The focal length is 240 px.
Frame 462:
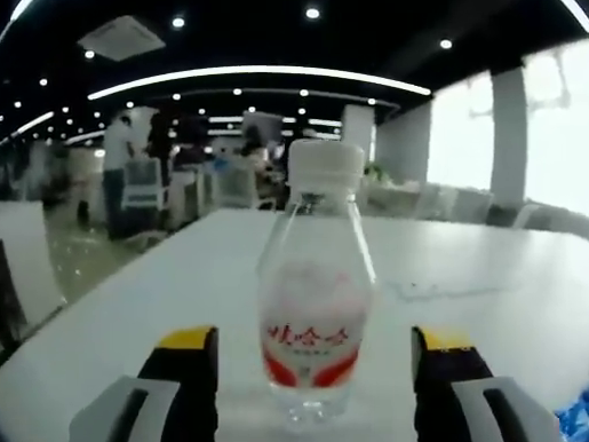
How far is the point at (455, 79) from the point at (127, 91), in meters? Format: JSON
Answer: {"answer_m": 6.26}
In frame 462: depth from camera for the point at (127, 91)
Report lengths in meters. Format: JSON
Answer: {"answer_m": 3.67}
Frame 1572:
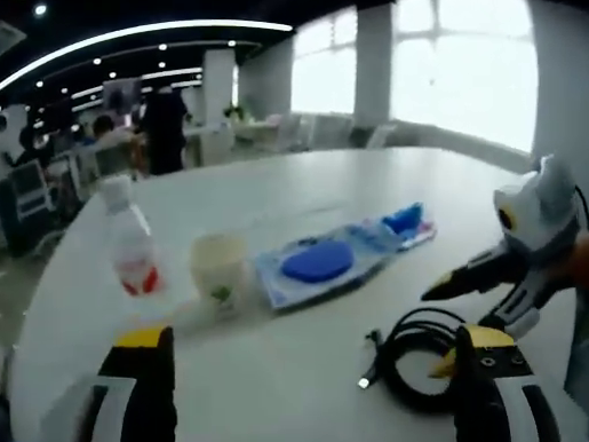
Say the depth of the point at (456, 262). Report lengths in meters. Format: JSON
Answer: {"answer_m": 0.34}
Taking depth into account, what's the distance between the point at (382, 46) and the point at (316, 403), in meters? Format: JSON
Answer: {"answer_m": 3.32}
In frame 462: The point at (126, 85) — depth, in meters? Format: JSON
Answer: {"answer_m": 3.28}
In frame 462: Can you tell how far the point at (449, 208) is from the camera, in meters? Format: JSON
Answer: {"answer_m": 2.02}
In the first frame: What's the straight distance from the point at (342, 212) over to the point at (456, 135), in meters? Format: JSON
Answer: {"answer_m": 4.20}
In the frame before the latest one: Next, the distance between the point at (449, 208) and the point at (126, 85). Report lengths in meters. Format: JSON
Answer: {"answer_m": 5.53}
